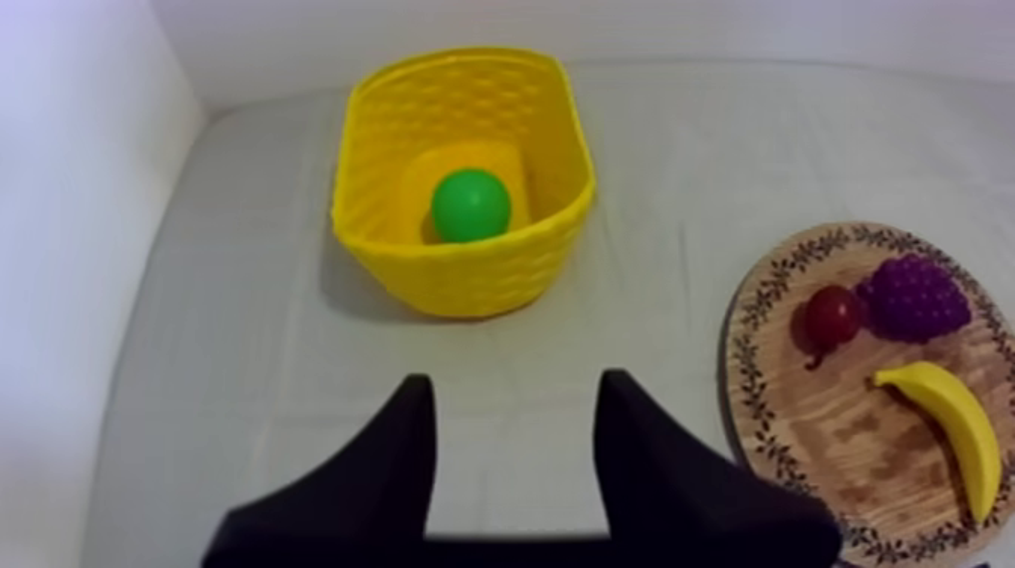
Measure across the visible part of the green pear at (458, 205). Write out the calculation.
True size ≈ 6.6 cm
Opposite edges: (430, 208), (510, 201)
Size in pixels = √((510 - 430)² + (208 - 201)²) = 80 px
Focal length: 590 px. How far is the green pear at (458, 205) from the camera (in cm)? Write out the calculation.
Depth = focal length × true size / size in pixels = 590 × 6.6 / 80 = 48.7 cm
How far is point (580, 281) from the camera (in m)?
0.508
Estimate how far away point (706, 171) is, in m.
0.564
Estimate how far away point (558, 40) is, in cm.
64.9
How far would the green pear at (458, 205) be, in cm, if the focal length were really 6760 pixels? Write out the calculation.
Depth = focal length × true size / size in pixels = 6760 × 6.6 / 80 = 557.7 cm
